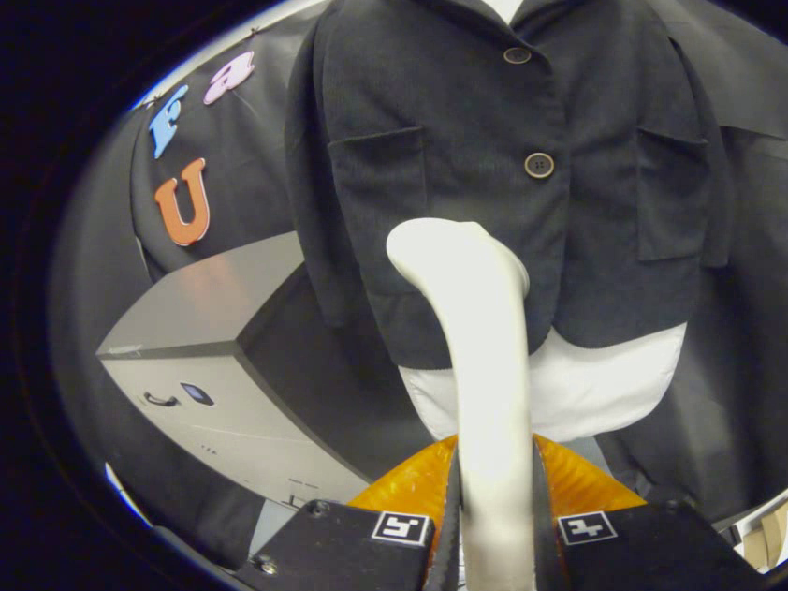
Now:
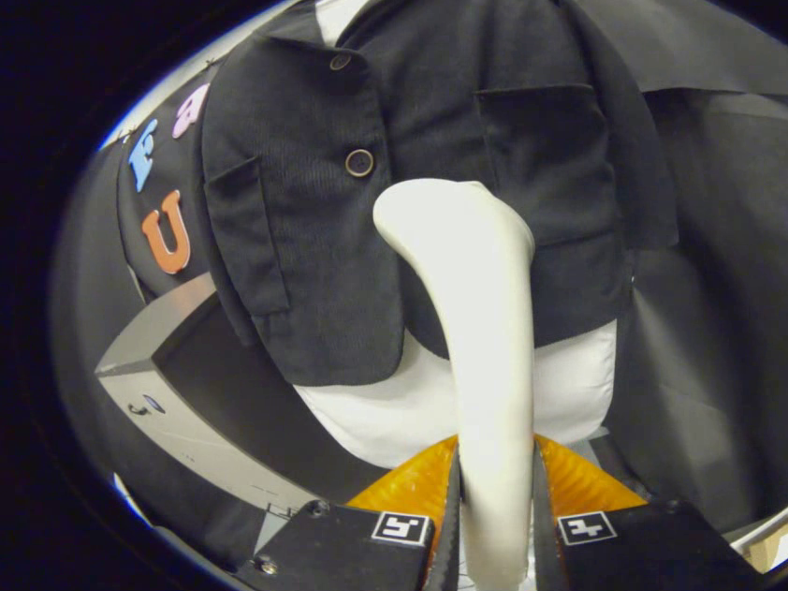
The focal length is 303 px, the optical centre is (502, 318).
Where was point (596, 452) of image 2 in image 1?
[600, 446]
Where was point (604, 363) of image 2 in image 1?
[674, 354]
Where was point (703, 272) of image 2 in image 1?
[723, 283]
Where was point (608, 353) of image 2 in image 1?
[678, 346]
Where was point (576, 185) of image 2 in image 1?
[685, 218]
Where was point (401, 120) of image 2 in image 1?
[577, 134]
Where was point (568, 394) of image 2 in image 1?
[642, 379]
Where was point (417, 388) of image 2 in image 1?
[536, 370]
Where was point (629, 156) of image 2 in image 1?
[711, 196]
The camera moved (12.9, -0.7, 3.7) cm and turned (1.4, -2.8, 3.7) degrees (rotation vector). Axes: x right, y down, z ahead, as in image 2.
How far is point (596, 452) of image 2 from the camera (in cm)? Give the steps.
Same point in image 1: (600, 446)
Lens distortion: too large to triangulate
Depth ~ 105.6 cm
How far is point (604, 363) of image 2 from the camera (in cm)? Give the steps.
Same point in image 1: (674, 354)
Lens distortion: too large to triangulate
Depth ~ 26.9 cm
